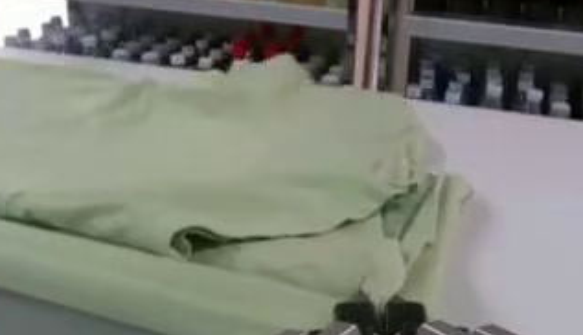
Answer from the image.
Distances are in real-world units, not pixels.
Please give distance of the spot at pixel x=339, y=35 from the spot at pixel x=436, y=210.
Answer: about 118cm
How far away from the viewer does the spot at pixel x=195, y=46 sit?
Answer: about 151cm
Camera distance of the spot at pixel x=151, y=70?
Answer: about 60cm
